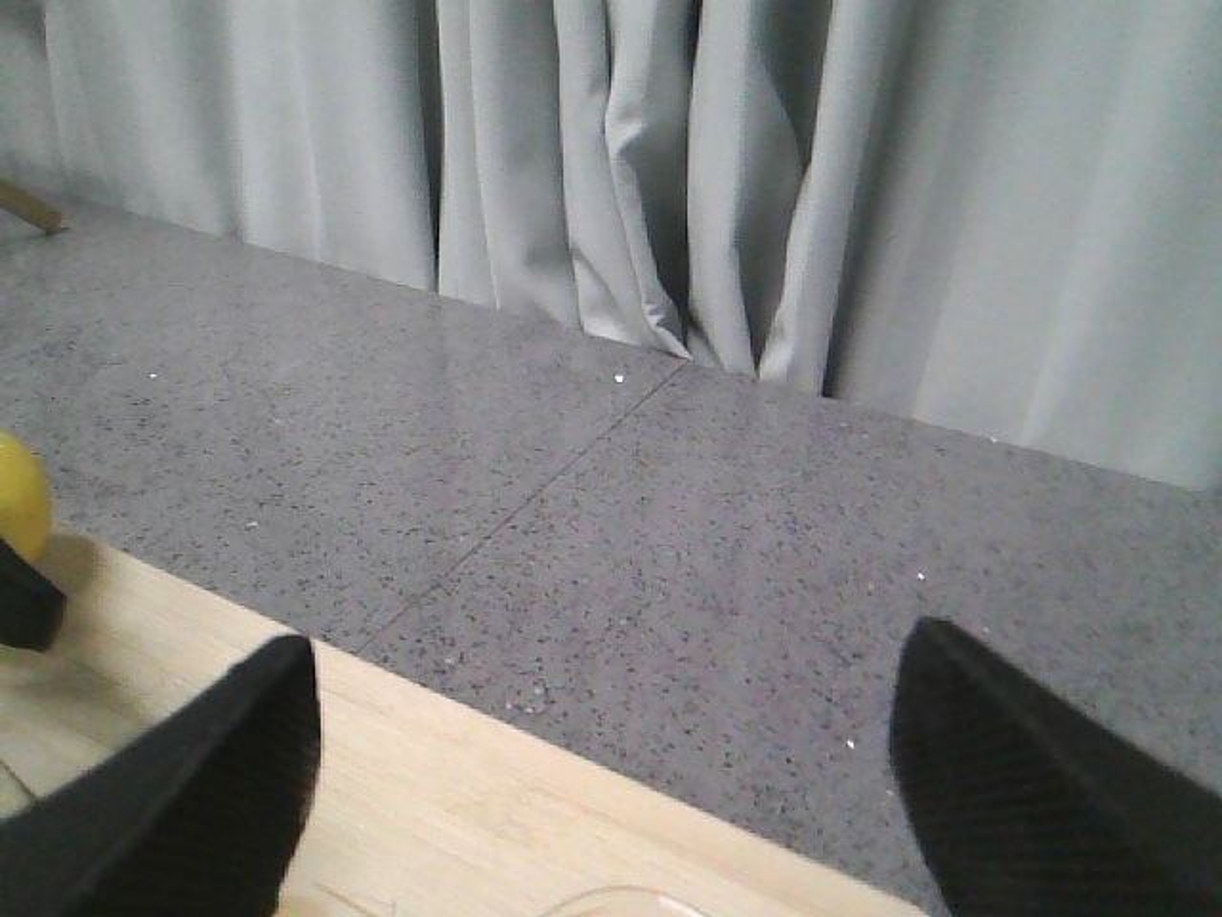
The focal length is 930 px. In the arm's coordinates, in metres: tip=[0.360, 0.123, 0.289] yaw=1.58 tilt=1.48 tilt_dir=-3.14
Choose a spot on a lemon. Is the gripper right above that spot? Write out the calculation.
Lemon: at (23, 476)
Spot straight below the gripper: below the image
Error right in the image: about -0.200 m
Error up in the image: about 0.199 m
Image right, in the arm's axes = (cos(yaw), sin(yaw)) = (cos(1.58), sin(1.58)) = (-0.009, 1.000)
Image up, in the arm's axes = (-sin(yaw), cos(yaw)) = (-1.000, -0.009)
Move = error right * image right + error up * image up = -0.200 * (-0.009, 1.000) + 0.199 * (-1.000, -0.009) = (-0.197, -0.202) m
Target = tip + move = (0.360, 0.123) + (-0.197, -0.202) = (0.163, -0.079) m
Distance to move = sqrt((-0.197)^2 + (-0.202)^2) = 0.282 m
Lined up (within 0.02 m)? 0.282 >= 0.02, so no
